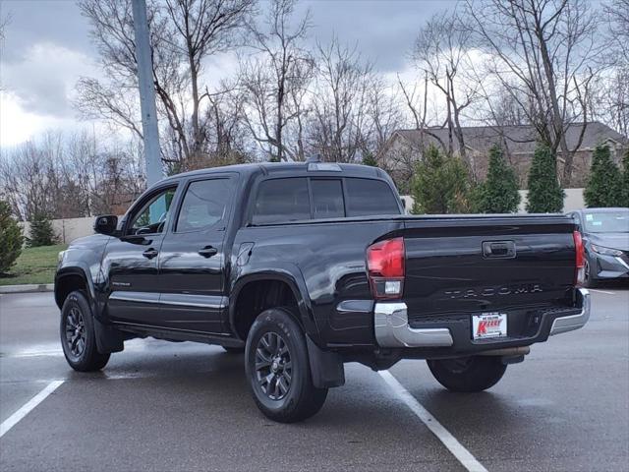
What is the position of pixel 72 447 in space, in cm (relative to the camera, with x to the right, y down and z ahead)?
(-170, 149, 503)

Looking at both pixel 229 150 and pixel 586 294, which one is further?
pixel 229 150

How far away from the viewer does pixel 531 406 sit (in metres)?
5.93

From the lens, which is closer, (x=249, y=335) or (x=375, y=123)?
(x=249, y=335)

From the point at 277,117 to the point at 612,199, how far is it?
797 inches

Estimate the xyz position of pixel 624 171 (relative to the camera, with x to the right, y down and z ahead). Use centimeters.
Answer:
(1227, -255, 2834)

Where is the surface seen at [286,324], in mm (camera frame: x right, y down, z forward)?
(-208, 662, 5328)

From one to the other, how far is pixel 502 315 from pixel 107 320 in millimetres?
4091

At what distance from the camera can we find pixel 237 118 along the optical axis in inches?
1677

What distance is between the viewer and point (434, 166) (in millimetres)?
28156

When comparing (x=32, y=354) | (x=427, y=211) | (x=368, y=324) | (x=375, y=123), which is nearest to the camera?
(x=368, y=324)

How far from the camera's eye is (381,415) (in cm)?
576

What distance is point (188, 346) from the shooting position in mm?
9320

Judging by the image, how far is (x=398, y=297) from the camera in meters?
4.63

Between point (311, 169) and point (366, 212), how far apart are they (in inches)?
26.8

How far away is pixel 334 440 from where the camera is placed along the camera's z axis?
16.8 ft

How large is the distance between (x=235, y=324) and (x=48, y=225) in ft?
116

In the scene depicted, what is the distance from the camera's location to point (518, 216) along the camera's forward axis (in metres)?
5.06

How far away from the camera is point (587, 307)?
17.5ft

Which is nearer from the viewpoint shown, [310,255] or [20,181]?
[310,255]

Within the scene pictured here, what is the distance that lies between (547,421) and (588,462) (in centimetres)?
92

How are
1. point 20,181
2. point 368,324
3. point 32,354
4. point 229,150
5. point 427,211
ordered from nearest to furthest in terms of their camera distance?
1. point 368,324
2. point 32,354
3. point 427,211
4. point 229,150
5. point 20,181

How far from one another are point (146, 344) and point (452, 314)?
19.0 feet
